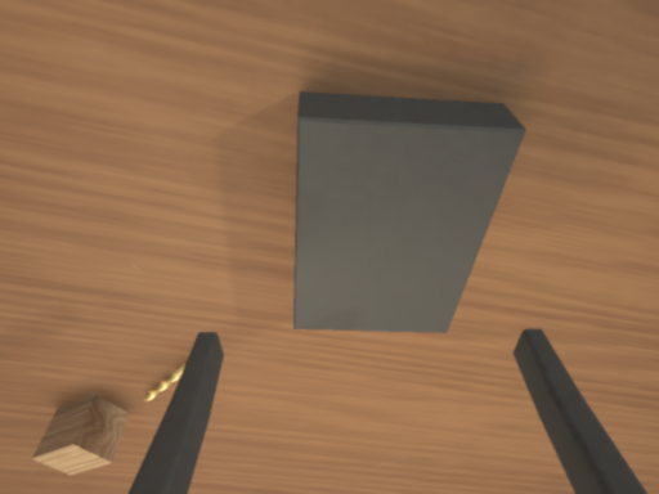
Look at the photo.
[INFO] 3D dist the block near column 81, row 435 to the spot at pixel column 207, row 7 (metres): 0.213
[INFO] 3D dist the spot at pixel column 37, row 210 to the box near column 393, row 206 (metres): 0.127
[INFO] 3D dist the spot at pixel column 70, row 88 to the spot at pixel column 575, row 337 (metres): 0.235
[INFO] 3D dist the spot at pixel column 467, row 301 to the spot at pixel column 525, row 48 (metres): 0.107
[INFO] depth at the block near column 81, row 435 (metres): 0.216
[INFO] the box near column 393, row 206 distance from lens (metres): 0.131
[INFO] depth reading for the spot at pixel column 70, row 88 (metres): 0.125
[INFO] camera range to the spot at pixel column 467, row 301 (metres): 0.190
